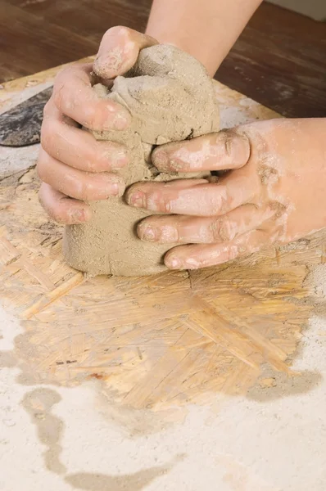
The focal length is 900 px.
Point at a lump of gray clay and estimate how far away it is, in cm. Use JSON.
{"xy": [156, 123], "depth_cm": 54.4}
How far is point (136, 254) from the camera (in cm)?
59.2
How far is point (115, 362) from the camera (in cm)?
54.5
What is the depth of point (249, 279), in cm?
61.2
